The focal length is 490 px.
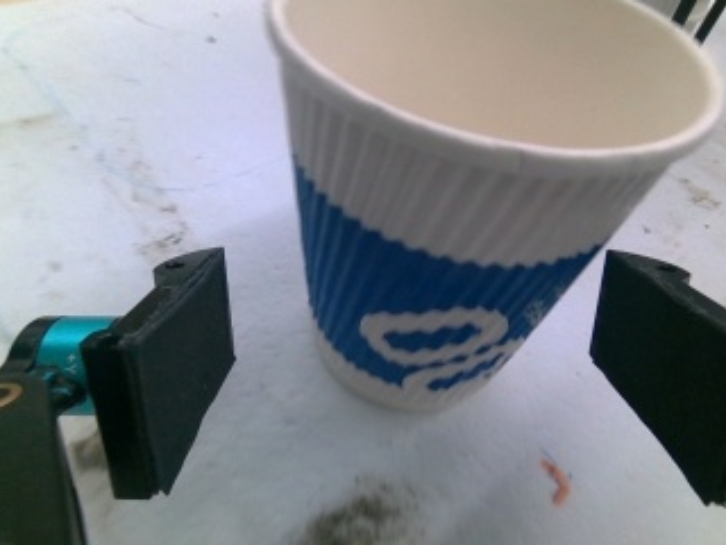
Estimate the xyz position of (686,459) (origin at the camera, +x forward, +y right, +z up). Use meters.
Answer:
(0.076, 0.051, -0.029)

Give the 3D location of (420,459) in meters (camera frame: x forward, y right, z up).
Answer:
(0.127, 0.015, -0.048)

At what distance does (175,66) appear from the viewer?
0.252 m

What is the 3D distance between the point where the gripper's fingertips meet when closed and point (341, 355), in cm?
2.3

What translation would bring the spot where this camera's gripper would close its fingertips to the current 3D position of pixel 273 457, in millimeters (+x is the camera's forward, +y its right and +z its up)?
(11, -33, -39)

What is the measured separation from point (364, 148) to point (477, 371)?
0.219ft

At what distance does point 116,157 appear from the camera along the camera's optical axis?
0.651ft

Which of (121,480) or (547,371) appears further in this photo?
(547,371)

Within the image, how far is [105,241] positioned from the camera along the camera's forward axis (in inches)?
6.60

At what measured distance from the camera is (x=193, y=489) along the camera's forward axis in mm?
117

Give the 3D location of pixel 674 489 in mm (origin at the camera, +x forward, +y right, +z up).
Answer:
(128, 82, -57)

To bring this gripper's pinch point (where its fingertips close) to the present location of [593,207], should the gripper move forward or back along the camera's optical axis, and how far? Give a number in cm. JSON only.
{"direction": "back", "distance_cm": 4.0}

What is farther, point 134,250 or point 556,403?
point 134,250

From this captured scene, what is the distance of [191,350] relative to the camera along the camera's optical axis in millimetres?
84

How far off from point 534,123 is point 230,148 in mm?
134

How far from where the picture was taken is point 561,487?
0.411 feet

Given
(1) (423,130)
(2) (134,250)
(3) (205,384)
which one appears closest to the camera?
(1) (423,130)

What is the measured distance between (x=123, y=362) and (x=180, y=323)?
1.4 cm

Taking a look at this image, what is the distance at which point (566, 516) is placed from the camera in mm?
121

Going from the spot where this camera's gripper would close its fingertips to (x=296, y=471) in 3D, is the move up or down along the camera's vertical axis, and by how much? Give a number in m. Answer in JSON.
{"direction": "down", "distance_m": 0.042}

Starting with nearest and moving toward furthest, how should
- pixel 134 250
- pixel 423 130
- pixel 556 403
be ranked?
pixel 423 130 < pixel 556 403 < pixel 134 250

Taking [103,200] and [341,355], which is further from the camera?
[103,200]

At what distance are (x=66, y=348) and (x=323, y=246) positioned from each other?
47mm

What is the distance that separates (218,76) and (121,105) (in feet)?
0.167

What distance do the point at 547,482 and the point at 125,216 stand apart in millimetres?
160

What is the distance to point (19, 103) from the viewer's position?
21.8 cm

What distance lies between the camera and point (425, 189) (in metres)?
0.071
